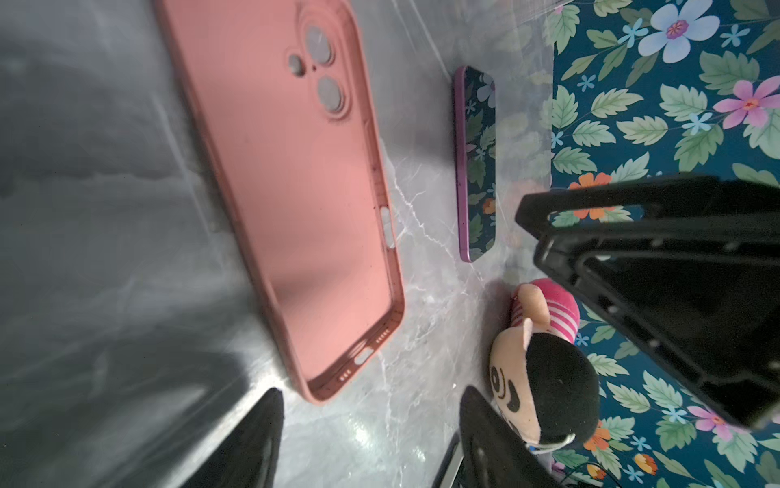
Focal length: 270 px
**Question:** In the photo, do the fingertips sit to the right or to the left of the plush doll at (542,375)?
**Answer:** left

**Question:** From the camera's perspective, does the hand sit right or left of the phone at (475,85)?
**Answer:** left

**Question:** Is a 0.08m forward movement of the gripper going to undershoot the phone at (475,85) with the fingertips? Return a boolean.
**Answer:** true

**Question:** For the plush doll at (542,375) to reach the phone at (475,85), which vertical direction in the image does it need to move?
**Answer:** up

